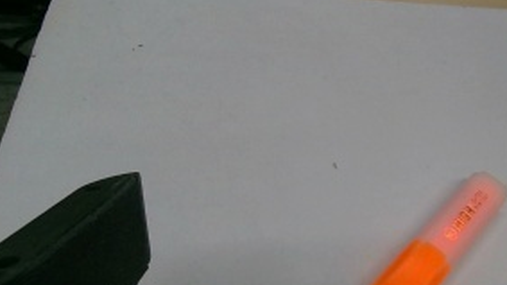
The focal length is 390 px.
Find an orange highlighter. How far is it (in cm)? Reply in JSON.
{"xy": [438, 246], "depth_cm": 20.3}
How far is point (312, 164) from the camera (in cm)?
24.0
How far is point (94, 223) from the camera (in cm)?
6.9
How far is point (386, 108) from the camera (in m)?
0.289
